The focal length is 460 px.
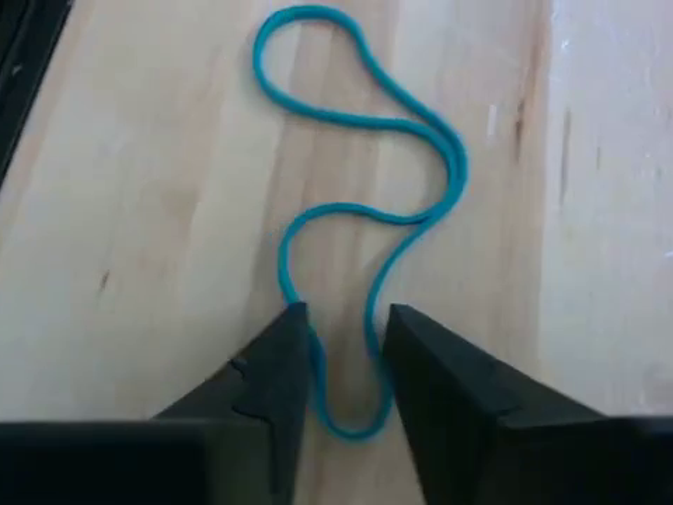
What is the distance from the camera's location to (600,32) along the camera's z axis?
133 millimetres

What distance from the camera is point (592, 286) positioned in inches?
4.62

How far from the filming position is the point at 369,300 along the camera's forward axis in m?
0.112

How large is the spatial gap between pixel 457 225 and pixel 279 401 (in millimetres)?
74

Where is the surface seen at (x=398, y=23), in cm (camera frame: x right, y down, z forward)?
(1.7, -6.5, 12.9)

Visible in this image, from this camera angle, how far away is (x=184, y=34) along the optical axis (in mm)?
124

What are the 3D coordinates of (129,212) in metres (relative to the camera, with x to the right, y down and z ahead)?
(-0.053, -0.010, 0.114)

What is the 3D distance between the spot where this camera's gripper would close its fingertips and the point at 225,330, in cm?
3.3

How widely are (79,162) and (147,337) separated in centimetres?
4.9

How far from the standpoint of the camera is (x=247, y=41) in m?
0.125

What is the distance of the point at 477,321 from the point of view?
11.4 cm

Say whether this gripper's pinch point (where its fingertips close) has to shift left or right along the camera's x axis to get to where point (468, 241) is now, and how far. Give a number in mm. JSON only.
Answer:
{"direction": "right", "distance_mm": 28}

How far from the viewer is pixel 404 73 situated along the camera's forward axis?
0.126 m

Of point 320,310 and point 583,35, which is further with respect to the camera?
point 583,35

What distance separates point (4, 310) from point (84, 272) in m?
0.022

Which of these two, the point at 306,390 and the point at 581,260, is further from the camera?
the point at 581,260

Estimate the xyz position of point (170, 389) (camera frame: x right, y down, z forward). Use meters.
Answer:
(-0.040, 0.033, 0.107)

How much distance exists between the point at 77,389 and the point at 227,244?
50mm

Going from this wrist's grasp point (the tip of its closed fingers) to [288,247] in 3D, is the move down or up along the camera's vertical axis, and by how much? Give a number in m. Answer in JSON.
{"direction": "up", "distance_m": 0.019}

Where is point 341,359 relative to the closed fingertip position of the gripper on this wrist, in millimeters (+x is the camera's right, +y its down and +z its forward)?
(-4, 8, 0)

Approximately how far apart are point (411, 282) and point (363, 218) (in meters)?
0.020

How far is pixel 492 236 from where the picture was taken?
0.388ft

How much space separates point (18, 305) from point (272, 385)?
0.083 m

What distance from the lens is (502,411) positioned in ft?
0.207
